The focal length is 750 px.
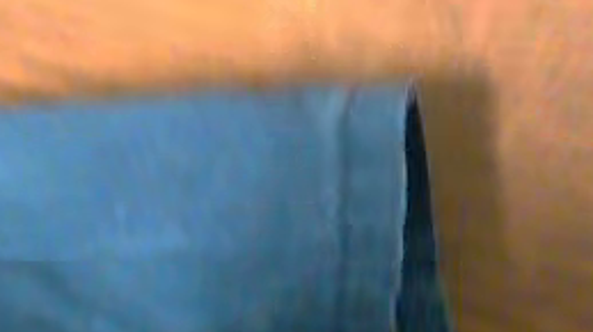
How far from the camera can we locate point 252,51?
0.16 meters

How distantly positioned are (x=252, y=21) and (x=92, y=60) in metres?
0.04

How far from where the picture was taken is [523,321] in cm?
13.6

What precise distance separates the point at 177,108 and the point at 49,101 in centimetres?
3.4

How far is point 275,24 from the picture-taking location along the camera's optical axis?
0.17 metres

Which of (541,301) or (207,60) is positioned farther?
(207,60)

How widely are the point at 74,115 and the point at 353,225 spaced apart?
68 millimetres

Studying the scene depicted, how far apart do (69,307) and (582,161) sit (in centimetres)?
10.7

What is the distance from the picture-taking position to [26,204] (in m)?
0.16

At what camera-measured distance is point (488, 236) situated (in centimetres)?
14.1

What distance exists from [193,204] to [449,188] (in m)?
0.05

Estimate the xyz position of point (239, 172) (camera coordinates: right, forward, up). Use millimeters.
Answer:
(-12, 152, -2)

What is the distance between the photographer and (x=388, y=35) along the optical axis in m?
0.16

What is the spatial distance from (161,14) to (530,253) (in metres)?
0.10

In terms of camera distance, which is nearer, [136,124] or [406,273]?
[406,273]

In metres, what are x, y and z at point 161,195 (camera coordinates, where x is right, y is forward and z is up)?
(-0.029, 0.154, -0.006)

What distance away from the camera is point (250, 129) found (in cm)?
15.4

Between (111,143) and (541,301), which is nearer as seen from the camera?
(541,301)

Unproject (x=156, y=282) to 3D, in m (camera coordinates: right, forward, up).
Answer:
(-0.029, 0.152, -0.024)

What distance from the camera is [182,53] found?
0.551 feet

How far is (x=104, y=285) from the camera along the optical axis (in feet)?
0.51
